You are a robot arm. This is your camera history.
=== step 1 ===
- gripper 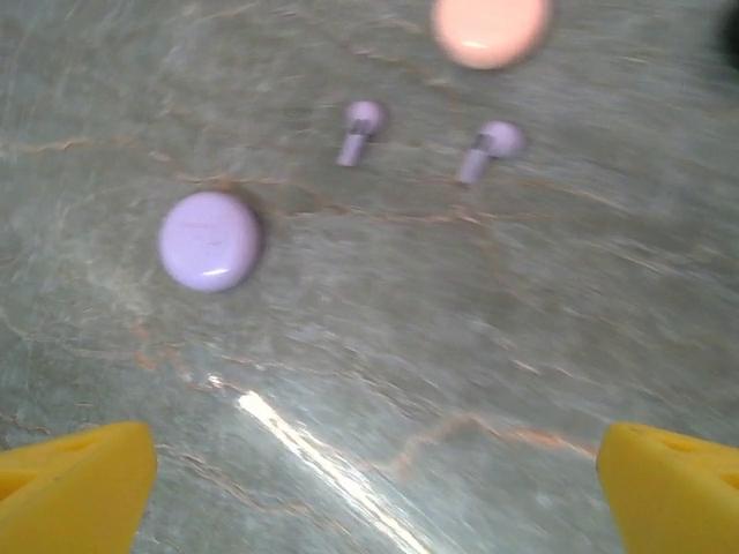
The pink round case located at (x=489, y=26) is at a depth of 199 mm.
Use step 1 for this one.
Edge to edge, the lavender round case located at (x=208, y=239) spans 51 mm.
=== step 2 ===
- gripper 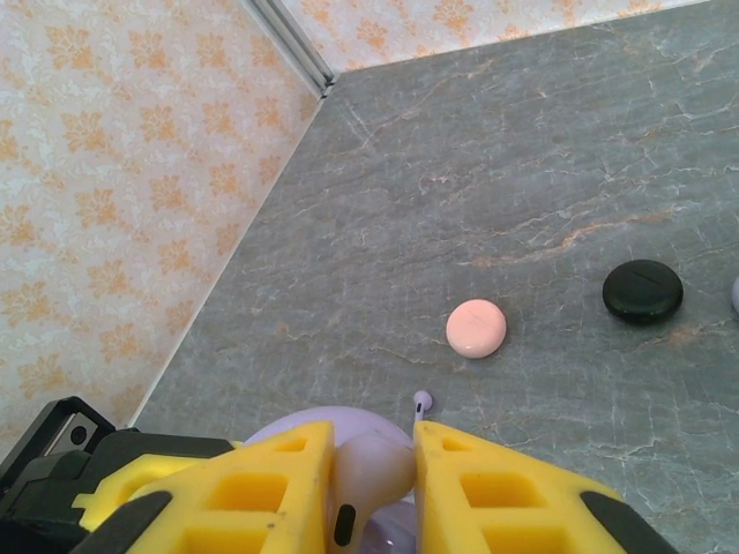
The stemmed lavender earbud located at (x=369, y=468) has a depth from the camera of 83 mm.
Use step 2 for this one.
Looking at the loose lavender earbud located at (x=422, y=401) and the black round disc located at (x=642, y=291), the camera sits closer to the black round disc.
